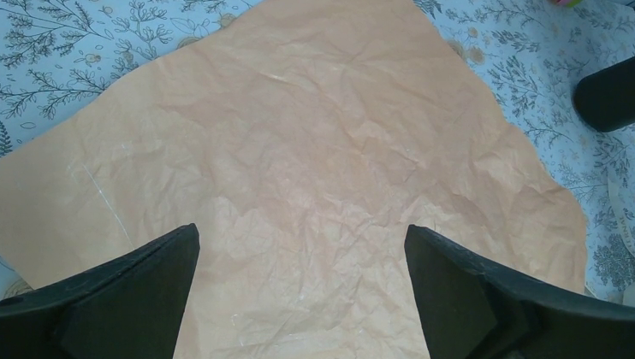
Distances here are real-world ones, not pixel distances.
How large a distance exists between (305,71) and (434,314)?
1.144 feet

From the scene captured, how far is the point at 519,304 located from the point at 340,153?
343mm

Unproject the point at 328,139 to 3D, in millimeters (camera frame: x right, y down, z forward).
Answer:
(11, -44, 409)

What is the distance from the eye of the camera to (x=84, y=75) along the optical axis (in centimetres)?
32.9

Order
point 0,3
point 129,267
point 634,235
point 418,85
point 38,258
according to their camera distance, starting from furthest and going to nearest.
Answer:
1. point 634,235
2. point 418,85
3. point 0,3
4. point 38,258
5. point 129,267

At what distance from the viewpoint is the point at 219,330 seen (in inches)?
12.57

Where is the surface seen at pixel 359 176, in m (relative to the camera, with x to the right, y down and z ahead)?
(0.046, -0.003, 0.412)

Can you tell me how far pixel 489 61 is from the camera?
555 mm

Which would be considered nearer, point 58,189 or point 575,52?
point 58,189

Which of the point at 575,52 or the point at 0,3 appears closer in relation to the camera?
the point at 0,3

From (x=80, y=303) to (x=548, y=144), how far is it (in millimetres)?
638

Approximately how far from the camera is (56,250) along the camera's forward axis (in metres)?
0.280

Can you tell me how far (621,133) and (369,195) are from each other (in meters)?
0.537

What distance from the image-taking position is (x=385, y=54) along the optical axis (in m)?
0.473

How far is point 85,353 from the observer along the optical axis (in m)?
0.072

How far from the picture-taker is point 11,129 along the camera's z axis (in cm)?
29.6

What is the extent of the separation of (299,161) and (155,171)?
0.142 m

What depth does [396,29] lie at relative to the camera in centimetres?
49.3

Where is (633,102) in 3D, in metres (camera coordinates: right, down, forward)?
(0.468, -0.113, 0.554)

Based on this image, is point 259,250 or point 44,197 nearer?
point 44,197

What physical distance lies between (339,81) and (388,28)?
11.8cm

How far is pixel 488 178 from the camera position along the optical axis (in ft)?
1.613

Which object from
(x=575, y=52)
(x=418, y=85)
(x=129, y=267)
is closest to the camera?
(x=129, y=267)
